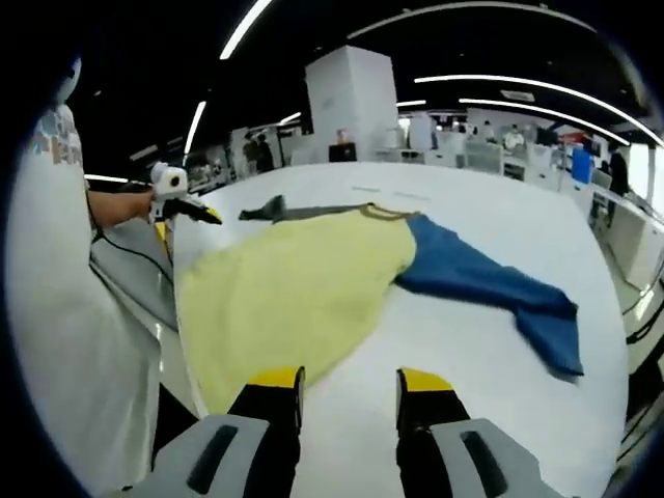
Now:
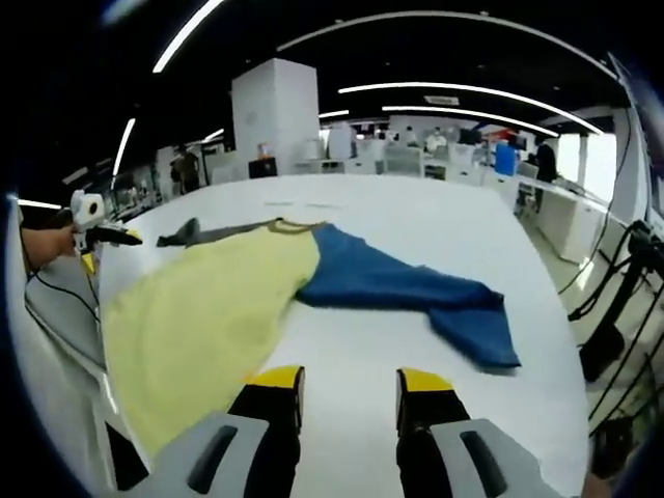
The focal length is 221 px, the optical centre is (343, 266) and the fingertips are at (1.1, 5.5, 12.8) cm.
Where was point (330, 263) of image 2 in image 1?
[426, 252]
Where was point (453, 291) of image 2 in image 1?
[537, 294]
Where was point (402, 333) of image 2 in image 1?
[489, 329]
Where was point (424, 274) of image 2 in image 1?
[512, 275]
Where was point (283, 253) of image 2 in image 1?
[379, 238]
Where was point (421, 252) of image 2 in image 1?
[508, 253]
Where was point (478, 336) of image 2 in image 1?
[554, 342]
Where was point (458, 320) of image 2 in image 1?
[539, 324]
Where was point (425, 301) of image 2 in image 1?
[513, 301]
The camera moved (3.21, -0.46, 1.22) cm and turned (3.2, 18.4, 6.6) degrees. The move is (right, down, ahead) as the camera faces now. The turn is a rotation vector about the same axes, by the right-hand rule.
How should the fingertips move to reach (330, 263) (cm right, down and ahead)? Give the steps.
Match in image 1: (426, 252)
Lens distortion: too large to triangulate
Estimated depth: about 28.9 cm
Right of the camera = (x - centre x) * depth / focal length = (330 - 343) * 28.9 / 221 = -1.7 cm
Down from the camera = (y - centre y) * depth / focal length = (263 - 266) * 28.9 / 221 = -0.4 cm
Offset = (right, down, depth) - fingertips = (-1.7, -0.4, 28.9) - (1.1, 5.5, 12.8) = (-2.8, -5.9, 16.1) cm
If I closed now, would that point be between the fingertips? no
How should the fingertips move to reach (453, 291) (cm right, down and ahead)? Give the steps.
Match in image 1: (537, 294)
Lens distortion: too large to triangulate
Estimated depth: about 21.1 cm
Right of the camera: about 11.6 cm
Down from the camera: about 2.6 cm
Offset = (right, down, depth) - fingertips = (11.6, 2.6, 21.1) - (1.1, 5.5, 12.8) = (10.5, -2.9, 8.3) cm
If I closed now, would that point be between the fingertips? no
